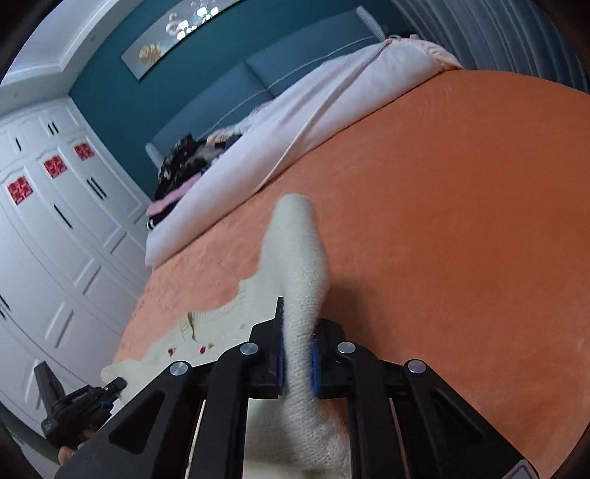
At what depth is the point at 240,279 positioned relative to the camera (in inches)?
14.91

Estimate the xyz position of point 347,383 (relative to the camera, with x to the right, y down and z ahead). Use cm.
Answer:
(1.8, 4.6, 6.7)

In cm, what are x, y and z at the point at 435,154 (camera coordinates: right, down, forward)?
(22.9, -15.4, 30.2)

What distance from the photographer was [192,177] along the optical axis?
3.093 ft

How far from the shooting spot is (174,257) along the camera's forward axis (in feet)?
2.54

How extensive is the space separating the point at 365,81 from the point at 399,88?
0.455 feet

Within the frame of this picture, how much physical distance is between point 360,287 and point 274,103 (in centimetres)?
83.8

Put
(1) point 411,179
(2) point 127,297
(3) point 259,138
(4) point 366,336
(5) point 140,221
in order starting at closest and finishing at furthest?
1. (4) point 366,336
2. (1) point 411,179
3. (3) point 259,138
4. (2) point 127,297
5. (5) point 140,221

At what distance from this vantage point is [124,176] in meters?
1.53

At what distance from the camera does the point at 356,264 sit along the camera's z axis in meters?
0.25

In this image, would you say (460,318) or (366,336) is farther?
(366,336)

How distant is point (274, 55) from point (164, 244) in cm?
135.4

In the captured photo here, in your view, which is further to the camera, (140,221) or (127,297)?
(140,221)

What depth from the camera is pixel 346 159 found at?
19.01 inches

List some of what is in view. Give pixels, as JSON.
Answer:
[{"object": "sleeve", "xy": [298, 251]}, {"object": "white wardrobe", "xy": [55, 235]}]

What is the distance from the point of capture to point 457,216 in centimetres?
20.3

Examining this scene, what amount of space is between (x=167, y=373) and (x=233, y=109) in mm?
1582

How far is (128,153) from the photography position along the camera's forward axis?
1430 mm
